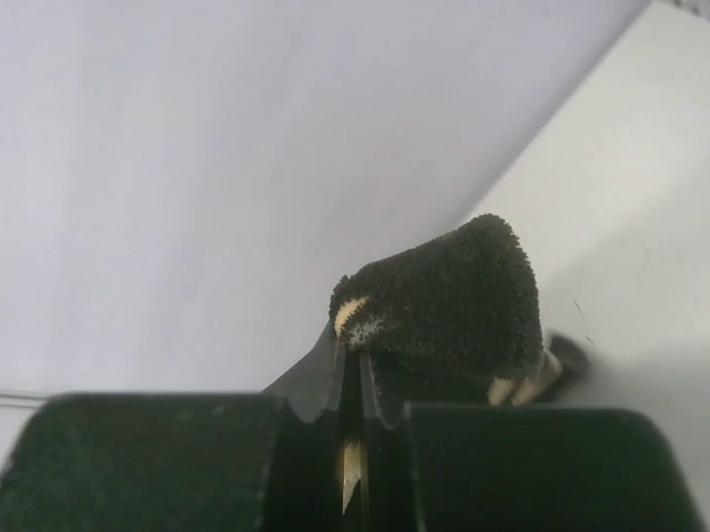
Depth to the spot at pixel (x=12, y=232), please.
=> approx. 62.2 centimeters
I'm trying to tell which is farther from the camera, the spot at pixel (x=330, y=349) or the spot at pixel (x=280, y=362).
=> the spot at pixel (x=280, y=362)
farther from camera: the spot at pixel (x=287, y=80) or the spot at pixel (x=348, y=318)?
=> the spot at pixel (x=287, y=80)
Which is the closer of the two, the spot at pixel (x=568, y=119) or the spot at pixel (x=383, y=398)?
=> the spot at pixel (x=383, y=398)
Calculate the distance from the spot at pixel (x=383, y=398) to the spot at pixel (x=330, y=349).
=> approx. 3.2 centimeters
